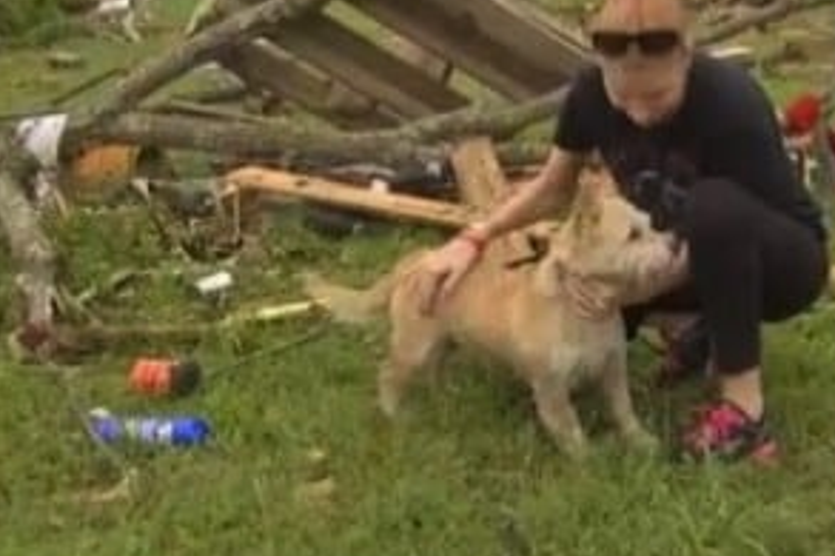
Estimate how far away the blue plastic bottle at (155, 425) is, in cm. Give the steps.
Endpoints: (86, 423), (211, 434)
True size ≈ 30.4 cm
Apparent size = √((211 - 86)² + (434 - 423)²) = 125 px
Focal length ≈ 2120 px
Distance = focal length × true size / apparent size = 2120 × 30.4 / 125 = 515.6 cm
